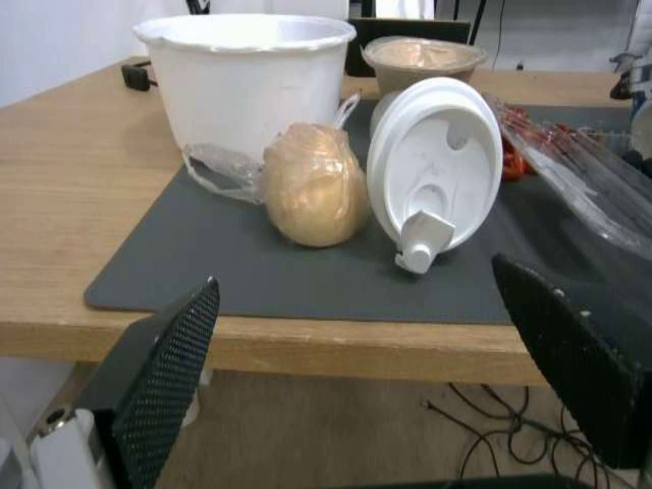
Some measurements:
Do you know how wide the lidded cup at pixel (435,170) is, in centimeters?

8.6 cm

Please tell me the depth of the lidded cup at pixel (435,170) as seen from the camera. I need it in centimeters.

20.9 cm

